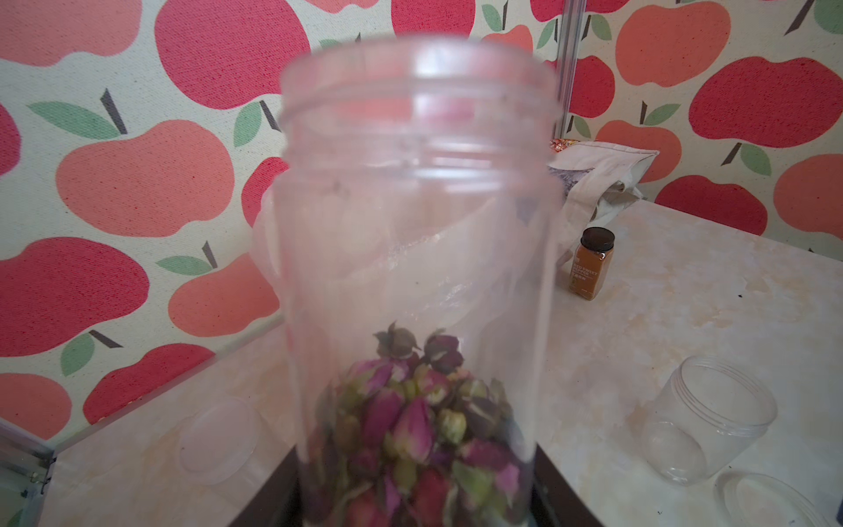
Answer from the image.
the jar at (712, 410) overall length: 5.2 in
